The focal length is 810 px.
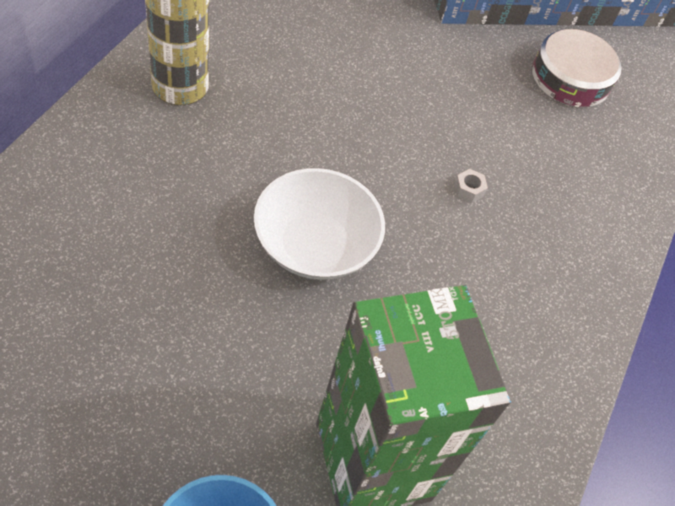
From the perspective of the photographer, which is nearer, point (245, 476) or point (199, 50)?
point (245, 476)

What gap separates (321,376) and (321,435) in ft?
0.175

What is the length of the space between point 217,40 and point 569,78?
354 mm

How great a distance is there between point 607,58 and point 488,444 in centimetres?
43.4

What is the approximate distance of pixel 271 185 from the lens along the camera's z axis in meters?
0.686

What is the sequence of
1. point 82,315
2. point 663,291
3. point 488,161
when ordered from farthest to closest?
point 663,291, point 488,161, point 82,315

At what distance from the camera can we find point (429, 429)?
0.443 meters

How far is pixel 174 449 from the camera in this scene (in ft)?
1.924

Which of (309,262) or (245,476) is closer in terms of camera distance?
(245,476)

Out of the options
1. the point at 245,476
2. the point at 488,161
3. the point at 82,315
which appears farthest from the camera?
the point at 488,161

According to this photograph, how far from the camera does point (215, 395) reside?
613 mm

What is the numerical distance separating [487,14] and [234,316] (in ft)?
1.483

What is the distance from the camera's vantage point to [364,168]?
75.4cm

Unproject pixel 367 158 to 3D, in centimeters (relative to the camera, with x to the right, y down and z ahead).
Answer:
(2.8, -8.9, 76.1)

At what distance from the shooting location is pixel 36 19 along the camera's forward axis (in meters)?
0.849

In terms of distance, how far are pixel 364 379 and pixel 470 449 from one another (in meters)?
0.091

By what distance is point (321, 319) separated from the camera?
66.1 centimetres

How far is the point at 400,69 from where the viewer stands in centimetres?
83.2

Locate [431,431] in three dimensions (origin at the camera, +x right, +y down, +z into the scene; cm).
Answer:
(5.2, 9.8, 44.7)

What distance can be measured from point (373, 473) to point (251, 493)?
0.079 m

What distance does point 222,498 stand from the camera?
0.521 metres

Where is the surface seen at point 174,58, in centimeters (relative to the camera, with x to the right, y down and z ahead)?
(-14.3, -17.0, 71.1)

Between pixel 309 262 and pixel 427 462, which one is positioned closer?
pixel 427 462
